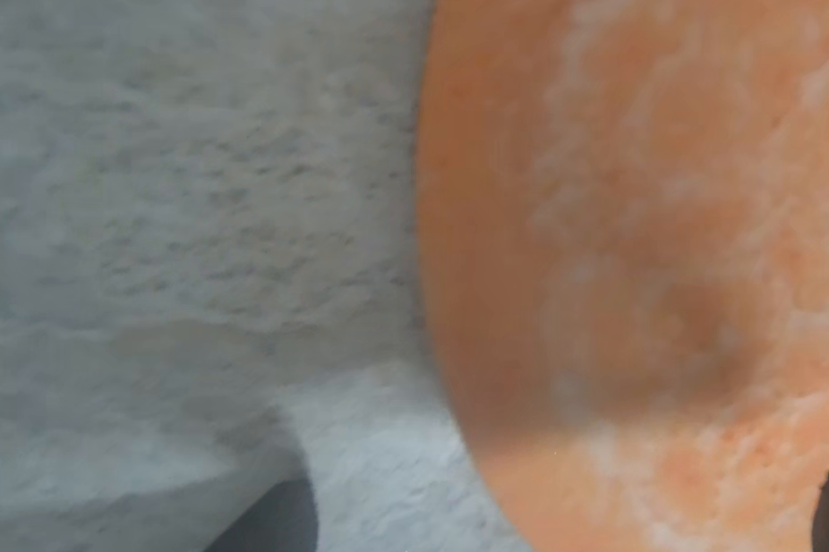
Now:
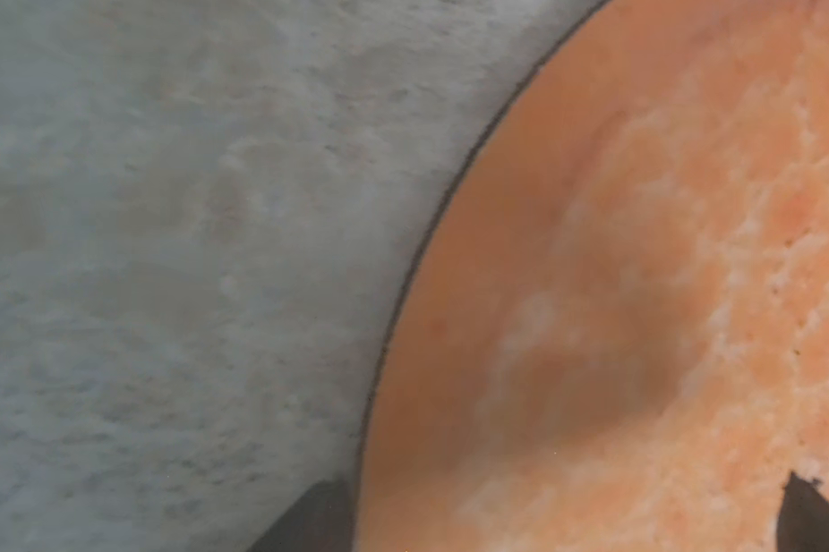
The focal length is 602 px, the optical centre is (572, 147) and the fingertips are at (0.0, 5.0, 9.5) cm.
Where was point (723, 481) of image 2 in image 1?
out of view
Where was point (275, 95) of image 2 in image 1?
out of view
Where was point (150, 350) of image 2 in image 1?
[161, 5]
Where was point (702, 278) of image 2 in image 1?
out of view
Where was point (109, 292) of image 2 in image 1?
out of view
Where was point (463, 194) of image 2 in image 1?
out of view
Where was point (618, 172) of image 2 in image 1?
out of view
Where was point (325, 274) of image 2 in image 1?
out of view
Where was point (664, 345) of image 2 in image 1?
[784, 32]
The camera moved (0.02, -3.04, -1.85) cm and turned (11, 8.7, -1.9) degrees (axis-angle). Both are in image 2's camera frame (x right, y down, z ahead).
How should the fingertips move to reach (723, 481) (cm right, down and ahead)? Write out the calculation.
Same point in image 1: out of view, so can't triangulate
Estimated depth ≈ 12.3 cm
Right of the camera ≈ 3.1 cm
Down from the camera ≈ 6.4 cm
Offset = (right, down, depth) − fingertips = (3.1, 6.4, 12.3) − (0.0, 5.0, 9.5) = (3.1, 1.4, 2.8) cm
Between the fingers? no
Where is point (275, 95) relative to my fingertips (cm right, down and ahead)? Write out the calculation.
Same point in image 1: out of view, so can't triangulate
Estimated depth ≈ 8.4 cm
Right of the camera = (x − centre x) × depth ÷ focal length = (275 − 572) × 8.4 ÷ 602 = -4.1 cm
Down from the camera = (y − centre y) × depth ÷ focal length = (95 − 147) × 8.4 ÷ 602 = -0.7 cm
Offset = (right, down, depth) − fingertips = (-4.1, -0.7, 8.4) − (0.0, 5.0, 9.5) = (-4.1, -5.7, -1.1) cm
Between the fingers? no
